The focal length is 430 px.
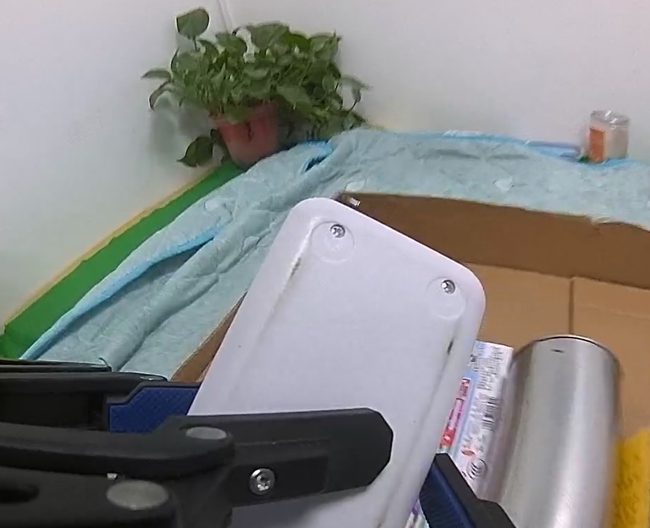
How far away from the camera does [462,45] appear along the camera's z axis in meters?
0.789

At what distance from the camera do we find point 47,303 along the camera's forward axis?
635 mm

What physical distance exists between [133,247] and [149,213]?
0.516ft

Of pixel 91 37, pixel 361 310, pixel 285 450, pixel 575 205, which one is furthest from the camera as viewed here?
pixel 91 37

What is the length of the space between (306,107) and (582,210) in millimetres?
582

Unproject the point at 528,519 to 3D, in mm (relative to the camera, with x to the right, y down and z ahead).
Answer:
(96, 111, 153)

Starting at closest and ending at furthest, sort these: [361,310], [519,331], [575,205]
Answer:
[361,310], [519,331], [575,205]

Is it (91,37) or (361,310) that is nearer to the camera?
(361,310)

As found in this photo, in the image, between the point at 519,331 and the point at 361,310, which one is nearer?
the point at 361,310

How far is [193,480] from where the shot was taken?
0.182ft

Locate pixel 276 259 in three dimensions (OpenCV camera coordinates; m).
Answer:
(-0.013, -0.001, 0.114)

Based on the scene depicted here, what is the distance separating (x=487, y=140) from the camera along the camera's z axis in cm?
78.4

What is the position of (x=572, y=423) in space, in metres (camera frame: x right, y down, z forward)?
(0.134, 0.077, 0.187)

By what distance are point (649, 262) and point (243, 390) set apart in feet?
1.436

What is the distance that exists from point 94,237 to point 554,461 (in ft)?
2.794

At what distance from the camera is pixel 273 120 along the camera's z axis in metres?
0.921

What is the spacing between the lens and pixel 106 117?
751 mm

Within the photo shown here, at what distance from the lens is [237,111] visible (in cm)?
84.2

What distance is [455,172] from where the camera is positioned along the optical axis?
0.723 m

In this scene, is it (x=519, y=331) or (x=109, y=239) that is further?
(x=109, y=239)

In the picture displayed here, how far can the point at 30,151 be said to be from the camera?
24.36 inches

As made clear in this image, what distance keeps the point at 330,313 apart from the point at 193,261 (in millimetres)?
450

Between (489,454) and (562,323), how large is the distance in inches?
7.47
